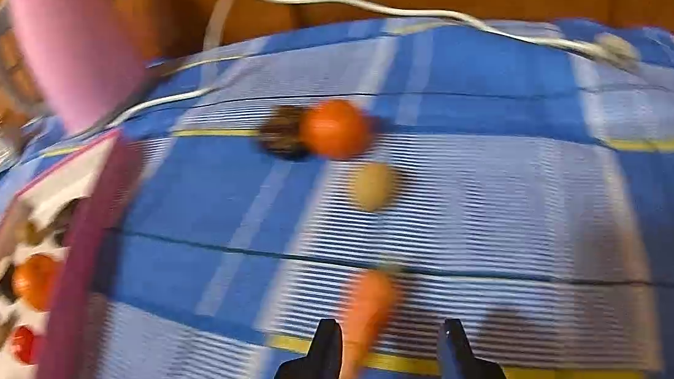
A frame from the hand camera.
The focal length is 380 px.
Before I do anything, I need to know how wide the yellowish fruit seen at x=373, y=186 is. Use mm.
around 28mm
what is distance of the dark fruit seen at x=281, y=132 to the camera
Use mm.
around 237mm
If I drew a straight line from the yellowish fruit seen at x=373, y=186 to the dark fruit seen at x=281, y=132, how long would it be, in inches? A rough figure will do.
around 3in
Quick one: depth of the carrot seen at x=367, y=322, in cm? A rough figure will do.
around 15cm
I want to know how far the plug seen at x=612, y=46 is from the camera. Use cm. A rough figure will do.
around 26cm
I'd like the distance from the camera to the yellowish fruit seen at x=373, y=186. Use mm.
around 195mm
